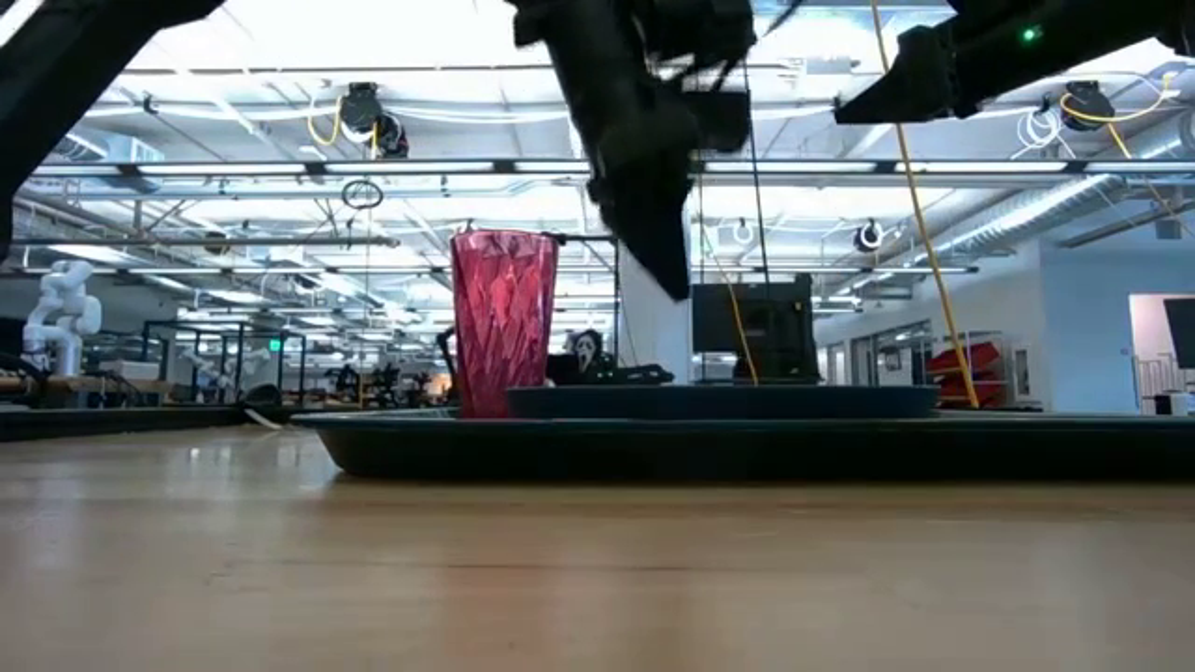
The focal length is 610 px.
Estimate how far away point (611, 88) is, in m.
0.383
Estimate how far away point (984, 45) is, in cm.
41.1
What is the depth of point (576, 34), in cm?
38.6
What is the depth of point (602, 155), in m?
0.318
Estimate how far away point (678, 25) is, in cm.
39.5
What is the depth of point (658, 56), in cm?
43.1
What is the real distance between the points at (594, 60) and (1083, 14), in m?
0.300
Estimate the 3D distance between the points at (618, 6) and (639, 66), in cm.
4.2
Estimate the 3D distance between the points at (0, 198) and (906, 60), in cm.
59.0
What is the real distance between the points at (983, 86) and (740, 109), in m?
0.183
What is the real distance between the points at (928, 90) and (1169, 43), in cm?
18.4
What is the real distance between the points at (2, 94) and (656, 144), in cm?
39.7
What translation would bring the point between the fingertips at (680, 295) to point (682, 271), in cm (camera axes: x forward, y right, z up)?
-1.3, -0.1, 1.5
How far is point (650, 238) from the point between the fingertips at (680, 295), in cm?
4.5
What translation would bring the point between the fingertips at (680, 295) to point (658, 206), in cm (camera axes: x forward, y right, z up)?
-1.8, -1.7, 5.6
